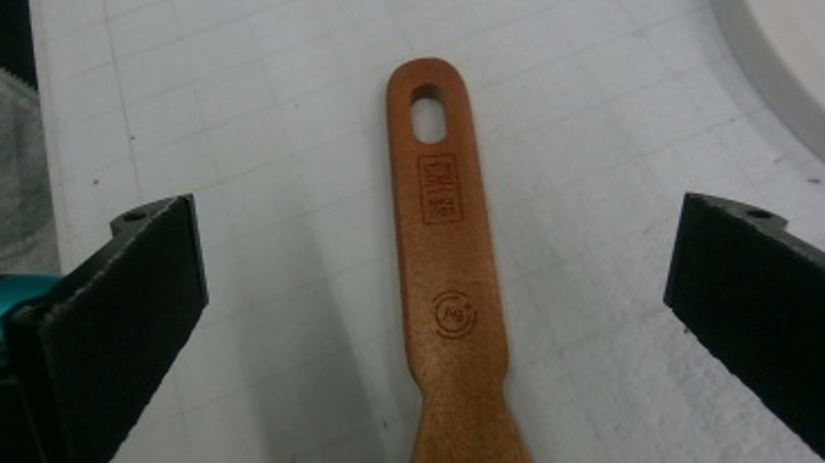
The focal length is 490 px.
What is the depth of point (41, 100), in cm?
15.9
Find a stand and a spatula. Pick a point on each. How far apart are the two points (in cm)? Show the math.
Stand: at (794, 48), depth: about 13.6 cm
Spatula: at (452, 270), depth: about 12.4 cm
Gap in the image plane: about 11.5 cm
Depth gap = 13.6 - 12.4 = 1.2 cm
Distance = sqrt(gap in the image plane^2 + depth gap^2) = sqrt(11.5^2 + 1.2^2) = 11.6 cm
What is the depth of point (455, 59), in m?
0.153
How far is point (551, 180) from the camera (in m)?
0.136
